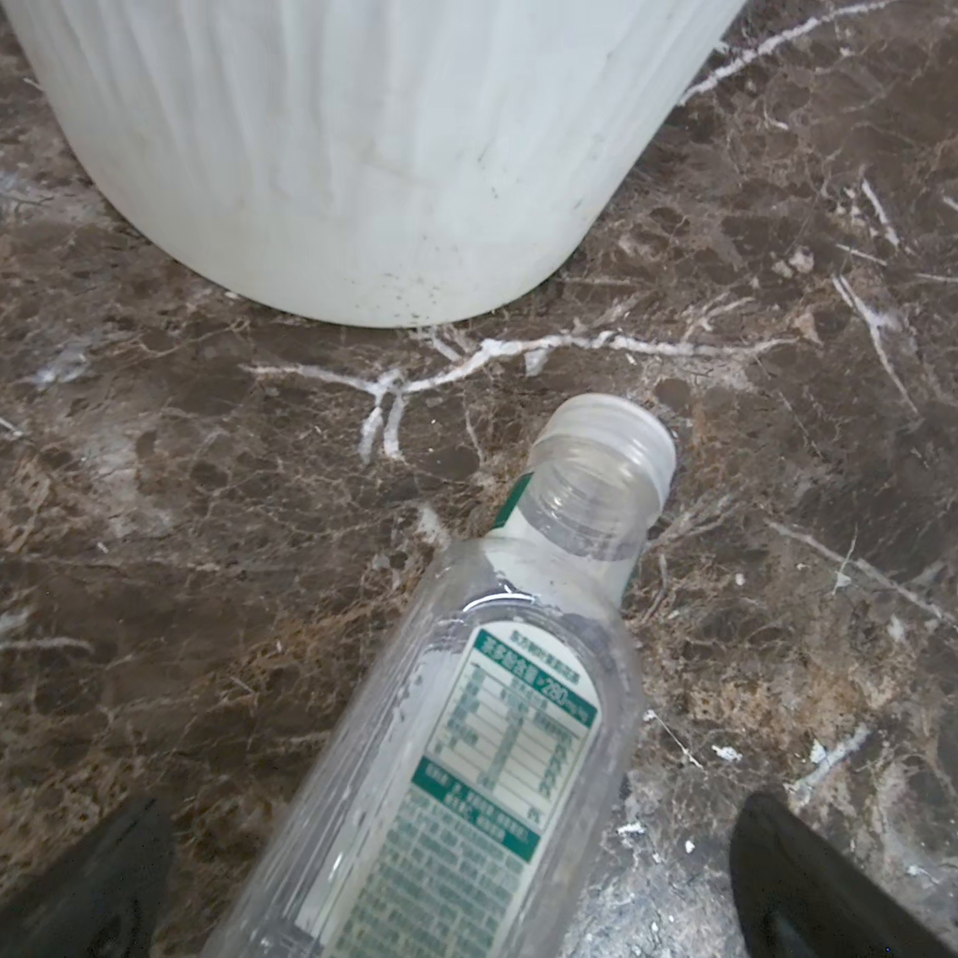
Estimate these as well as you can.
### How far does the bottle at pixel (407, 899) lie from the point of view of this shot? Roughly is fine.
Approx. 10 cm

